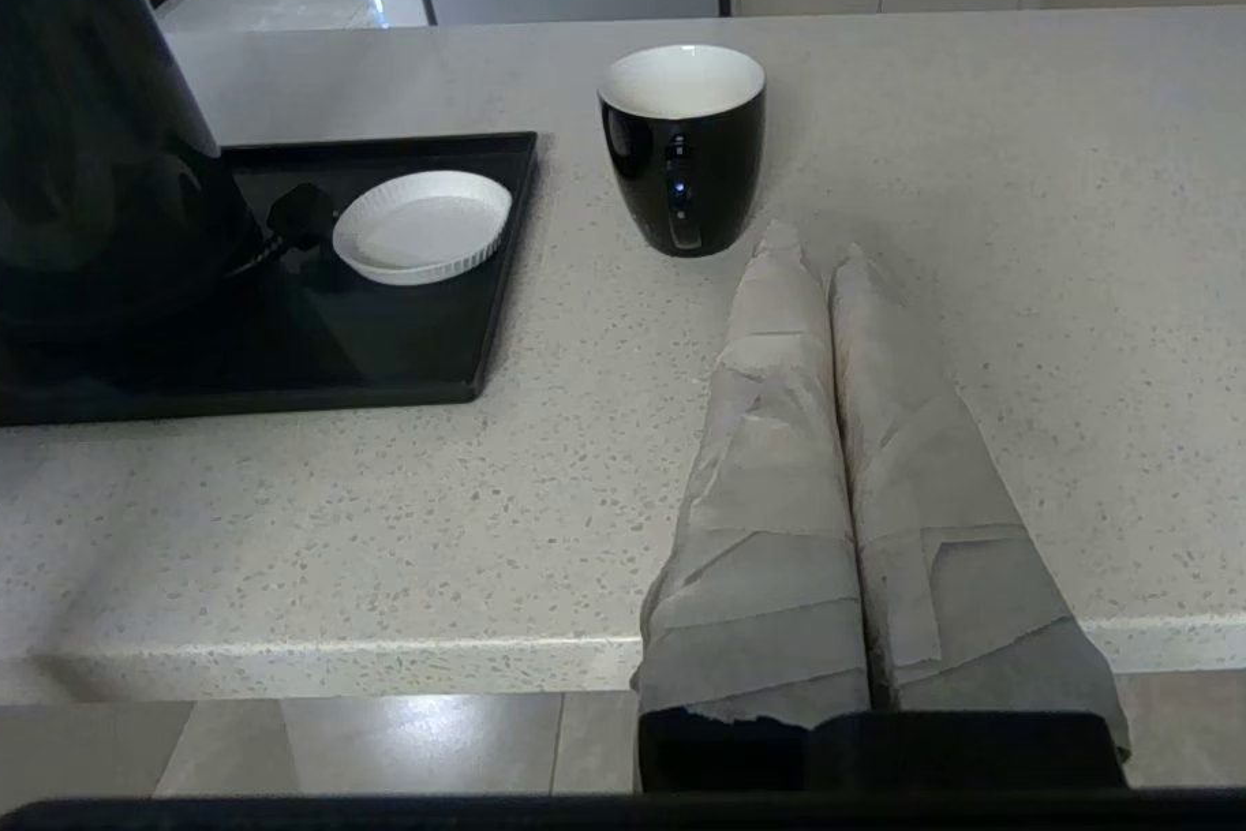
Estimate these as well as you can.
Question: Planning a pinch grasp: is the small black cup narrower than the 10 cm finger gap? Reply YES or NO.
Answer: YES

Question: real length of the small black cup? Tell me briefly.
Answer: Along its longest axis, the small black cup measures 12.2 cm.

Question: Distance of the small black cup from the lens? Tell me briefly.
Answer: The distance from the camera to the small black cup is 50.2 cm.

